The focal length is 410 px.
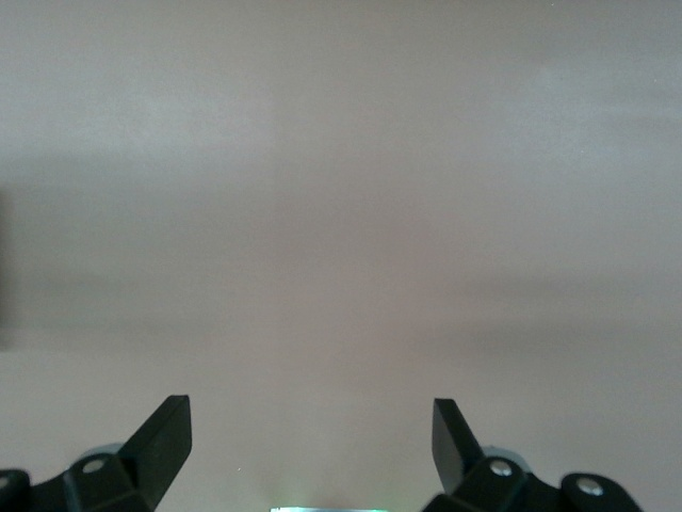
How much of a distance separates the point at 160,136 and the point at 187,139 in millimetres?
38

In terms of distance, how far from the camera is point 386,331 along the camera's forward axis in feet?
1.994

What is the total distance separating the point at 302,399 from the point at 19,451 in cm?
46.3

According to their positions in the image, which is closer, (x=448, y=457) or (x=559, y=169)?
(x=448, y=457)

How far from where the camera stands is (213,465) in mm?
652

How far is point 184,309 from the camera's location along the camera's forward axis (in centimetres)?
60.9

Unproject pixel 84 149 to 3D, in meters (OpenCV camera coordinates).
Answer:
(-0.364, -0.151, 0.574)

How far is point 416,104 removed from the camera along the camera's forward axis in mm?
554

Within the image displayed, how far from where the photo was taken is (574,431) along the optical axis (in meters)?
0.628

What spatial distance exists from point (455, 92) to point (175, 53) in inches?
14.96

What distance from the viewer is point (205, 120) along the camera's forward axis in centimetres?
56.3

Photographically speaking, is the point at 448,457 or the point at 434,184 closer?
the point at 448,457

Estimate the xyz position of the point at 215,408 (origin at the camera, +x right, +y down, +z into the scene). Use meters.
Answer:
(-0.198, 0.232, 0.634)

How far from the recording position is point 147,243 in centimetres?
59.4

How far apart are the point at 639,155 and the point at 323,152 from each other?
17.08 inches

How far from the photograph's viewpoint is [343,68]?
0.549m

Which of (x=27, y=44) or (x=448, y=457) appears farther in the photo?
(x=27, y=44)

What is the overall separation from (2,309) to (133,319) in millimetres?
200

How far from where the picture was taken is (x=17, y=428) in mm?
646

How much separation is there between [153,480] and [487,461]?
0.096m

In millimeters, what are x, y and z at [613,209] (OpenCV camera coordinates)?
(377, -67, 572)
